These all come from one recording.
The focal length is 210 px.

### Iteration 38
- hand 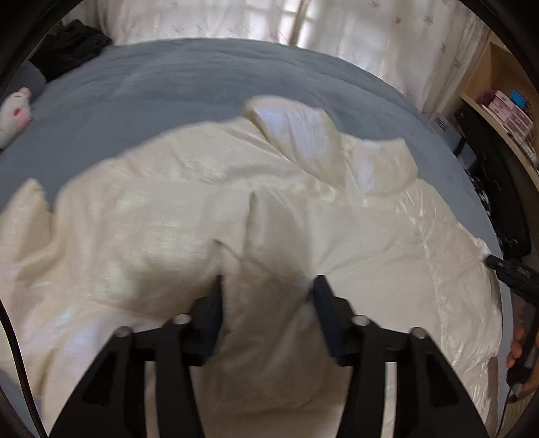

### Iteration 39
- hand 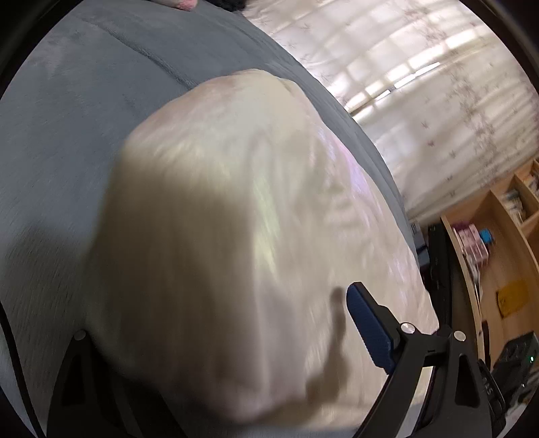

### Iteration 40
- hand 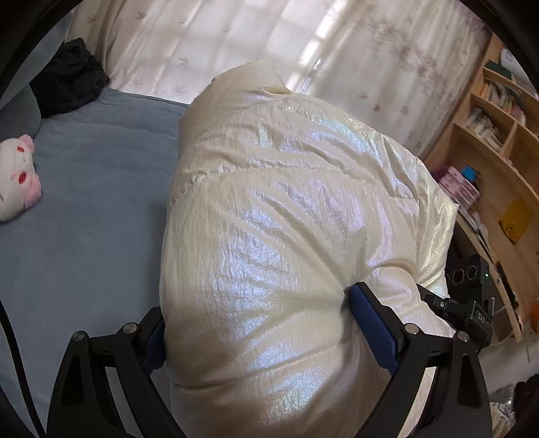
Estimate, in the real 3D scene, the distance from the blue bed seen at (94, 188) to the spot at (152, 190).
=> ~5.1in
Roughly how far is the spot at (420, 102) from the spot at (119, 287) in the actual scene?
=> ~58.2in
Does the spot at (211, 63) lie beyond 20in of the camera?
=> yes
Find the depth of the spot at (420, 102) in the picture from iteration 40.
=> ~31.7in
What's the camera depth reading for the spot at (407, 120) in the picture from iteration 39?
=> ~36.9in
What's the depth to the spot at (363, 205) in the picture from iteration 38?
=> ~7.0in
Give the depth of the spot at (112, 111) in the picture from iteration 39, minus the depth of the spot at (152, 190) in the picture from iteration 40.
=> -10.9in
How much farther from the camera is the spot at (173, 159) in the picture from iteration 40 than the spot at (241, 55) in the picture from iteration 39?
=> 6.0in
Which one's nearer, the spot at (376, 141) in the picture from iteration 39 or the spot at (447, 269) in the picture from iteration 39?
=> the spot at (447, 269) in the picture from iteration 39
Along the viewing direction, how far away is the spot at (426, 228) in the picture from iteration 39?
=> ~45.0in
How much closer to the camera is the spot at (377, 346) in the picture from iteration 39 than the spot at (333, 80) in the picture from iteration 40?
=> 29.5in
